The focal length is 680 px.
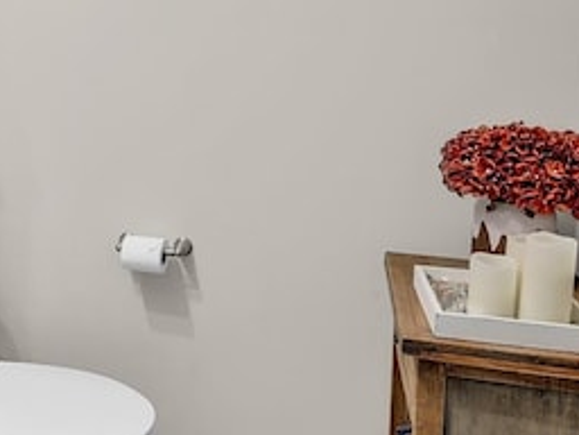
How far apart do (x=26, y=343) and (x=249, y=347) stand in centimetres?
64

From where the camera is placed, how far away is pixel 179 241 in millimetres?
1759

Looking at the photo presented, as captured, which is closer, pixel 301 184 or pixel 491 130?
pixel 491 130

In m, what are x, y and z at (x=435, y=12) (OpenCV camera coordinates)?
(0.33, -0.47, 1.59)

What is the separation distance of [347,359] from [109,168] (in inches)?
30.1

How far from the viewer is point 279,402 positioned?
1.85 m

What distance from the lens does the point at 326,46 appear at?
5.36 feet

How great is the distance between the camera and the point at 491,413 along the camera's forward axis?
1.14 metres

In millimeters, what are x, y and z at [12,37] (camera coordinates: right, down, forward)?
(-746, -482, 1711)

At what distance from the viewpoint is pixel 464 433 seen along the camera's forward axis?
115cm

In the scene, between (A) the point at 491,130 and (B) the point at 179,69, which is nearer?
(A) the point at 491,130

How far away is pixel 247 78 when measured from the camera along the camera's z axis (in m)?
1.67

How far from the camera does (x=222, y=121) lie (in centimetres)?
170

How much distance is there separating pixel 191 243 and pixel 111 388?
0.41 m

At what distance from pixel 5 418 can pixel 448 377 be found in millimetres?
880

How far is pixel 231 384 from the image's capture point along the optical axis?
1.85m

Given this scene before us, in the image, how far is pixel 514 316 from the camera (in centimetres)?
117

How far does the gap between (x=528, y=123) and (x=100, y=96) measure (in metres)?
1.03

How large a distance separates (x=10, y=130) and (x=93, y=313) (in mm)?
552

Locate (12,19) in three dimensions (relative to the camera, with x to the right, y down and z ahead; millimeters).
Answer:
(-743, -529, 1699)
